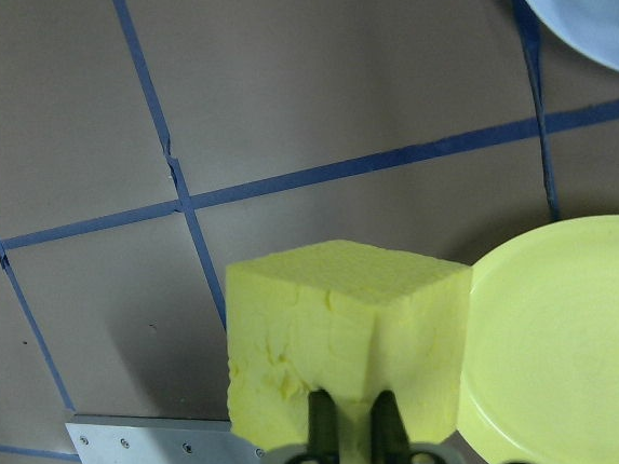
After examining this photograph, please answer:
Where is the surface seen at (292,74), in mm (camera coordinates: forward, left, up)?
(308, 11, 96)

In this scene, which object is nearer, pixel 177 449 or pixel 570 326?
pixel 570 326

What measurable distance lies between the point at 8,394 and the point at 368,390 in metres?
0.574

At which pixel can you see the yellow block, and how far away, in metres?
(346, 328), 0.145 metres

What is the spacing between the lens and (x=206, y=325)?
0.404 m

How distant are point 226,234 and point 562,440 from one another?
0.848 ft

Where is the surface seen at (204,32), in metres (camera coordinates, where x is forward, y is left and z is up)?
(0.323, 0.067, 0.128)

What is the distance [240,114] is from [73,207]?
0.188 m

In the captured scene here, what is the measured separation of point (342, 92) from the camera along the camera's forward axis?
29.8 centimetres

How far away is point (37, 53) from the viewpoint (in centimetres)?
38.6

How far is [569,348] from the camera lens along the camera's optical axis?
0.285 m

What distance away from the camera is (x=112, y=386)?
48.2 cm

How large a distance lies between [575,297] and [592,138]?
87 mm

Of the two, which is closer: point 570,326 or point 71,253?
point 570,326

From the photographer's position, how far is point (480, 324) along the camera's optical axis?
30.0 centimetres

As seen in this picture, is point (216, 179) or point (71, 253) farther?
point (71, 253)

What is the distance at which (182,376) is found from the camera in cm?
43.6

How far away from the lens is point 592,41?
0.758 feet
